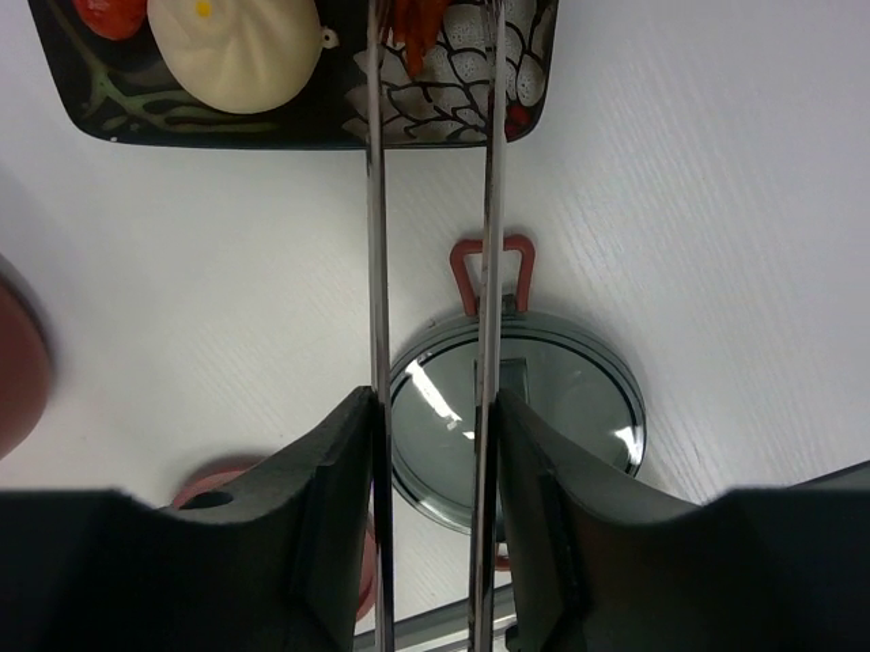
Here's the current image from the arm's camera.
**Question:** Suppose you drive the end effector forward by 0.2 meters. Would you still come up short of the black flowered tray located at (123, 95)?
a) No
b) Yes
**Answer:** a)

**Question:** how far is the food located at (242, 55) away from the gripper tips
a) 0.258 meters
b) 0.133 meters
**Answer:** b)

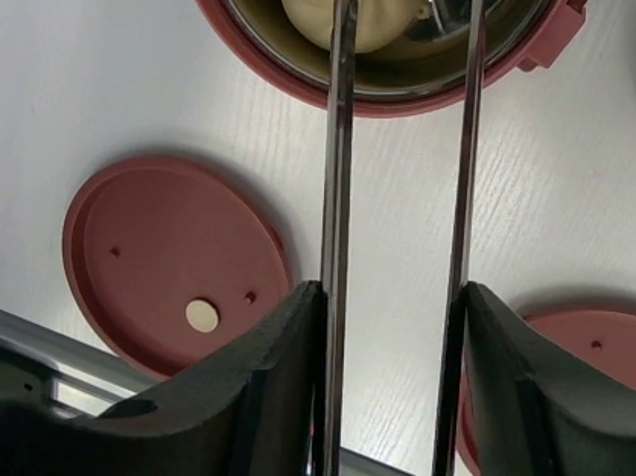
**Question:** Suppose you drive the end effector forward by 0.08 meters. Would you still come up short of the maroon disc lid located at (174, 265)?
a) No
b) Yes
**Answer:** b)

